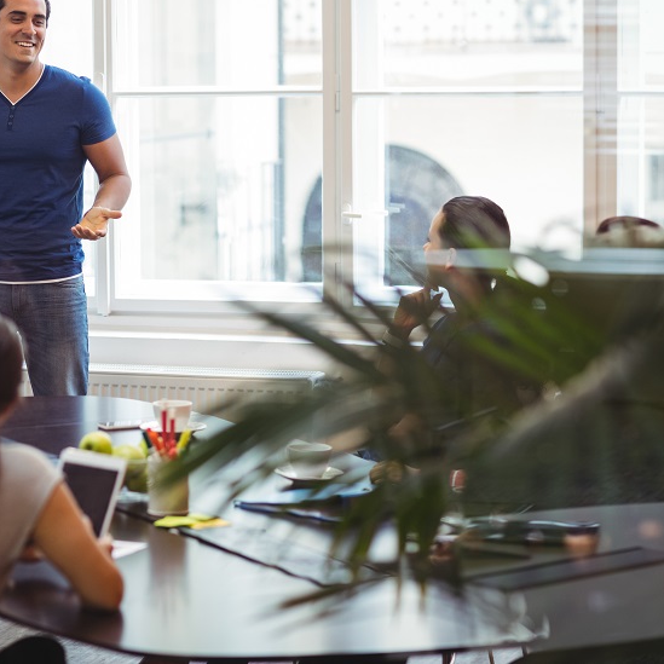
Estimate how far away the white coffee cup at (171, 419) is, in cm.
569.8
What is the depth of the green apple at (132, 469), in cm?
524.1
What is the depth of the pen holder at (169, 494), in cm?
503.2
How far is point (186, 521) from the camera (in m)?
5.342
